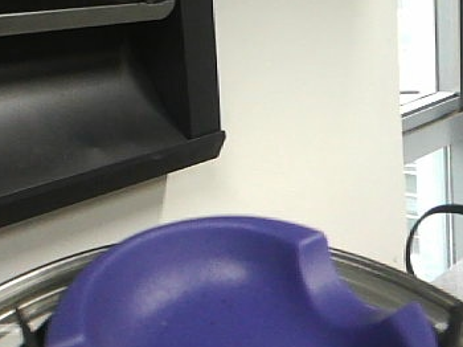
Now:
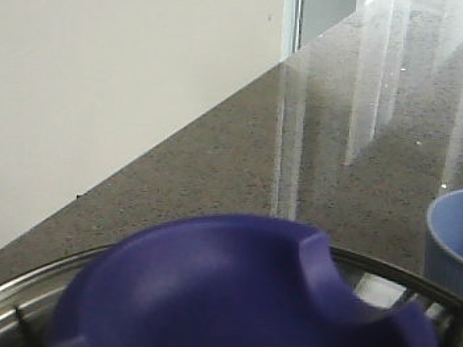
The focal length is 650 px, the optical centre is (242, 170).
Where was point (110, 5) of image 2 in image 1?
hidden
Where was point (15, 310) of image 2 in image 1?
on the gripper
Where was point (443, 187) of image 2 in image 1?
out of view
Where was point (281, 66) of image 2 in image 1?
hidden
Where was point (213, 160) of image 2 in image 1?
out of view
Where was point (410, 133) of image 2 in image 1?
out of view
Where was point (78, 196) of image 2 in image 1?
out of view
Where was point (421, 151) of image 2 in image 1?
out of view
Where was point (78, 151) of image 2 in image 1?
out of view
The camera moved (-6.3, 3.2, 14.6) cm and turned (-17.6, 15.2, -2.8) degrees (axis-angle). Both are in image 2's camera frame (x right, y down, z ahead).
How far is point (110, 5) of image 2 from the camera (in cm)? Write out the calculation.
In image 1: hidden, so can't triangulate
Estimated depth ≈ 52.1 cm
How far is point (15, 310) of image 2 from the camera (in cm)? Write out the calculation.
In image 1: it moves with the camera, so can't triangulate
Estimated depth ≈ 18.9 cm
